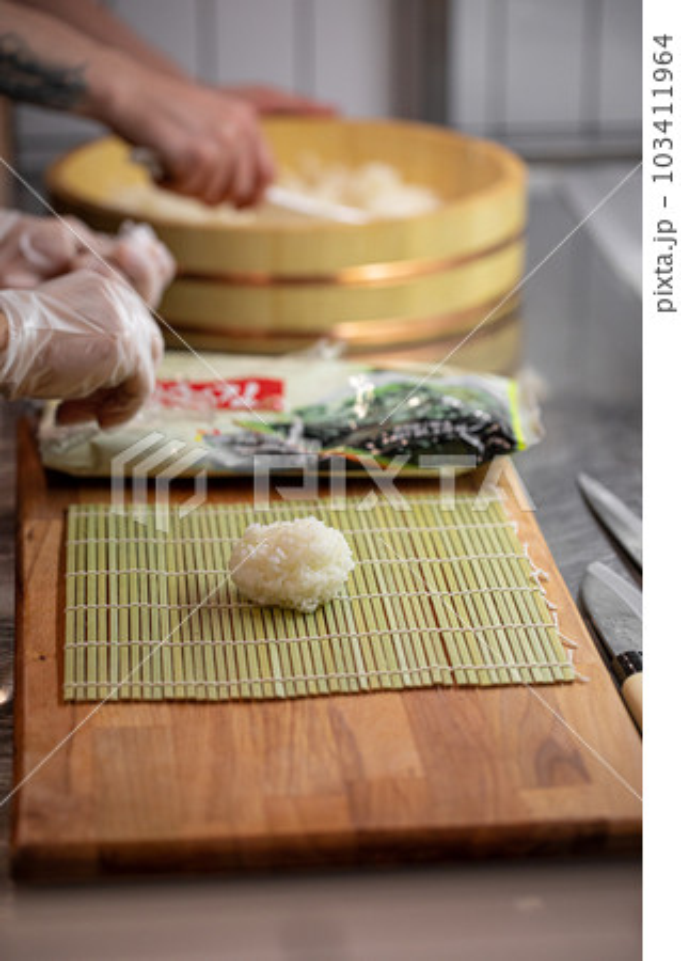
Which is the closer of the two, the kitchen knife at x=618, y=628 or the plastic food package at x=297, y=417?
The kitchen knife is nearer the lens.

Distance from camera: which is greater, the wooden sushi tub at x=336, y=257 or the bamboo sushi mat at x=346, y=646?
The wooden sushi tub is the farther one.

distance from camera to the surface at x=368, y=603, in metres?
Approximately 1.16m.

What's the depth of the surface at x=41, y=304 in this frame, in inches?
47in.

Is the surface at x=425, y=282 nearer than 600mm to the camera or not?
no

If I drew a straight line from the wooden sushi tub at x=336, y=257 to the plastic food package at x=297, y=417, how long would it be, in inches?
It's about 8in.

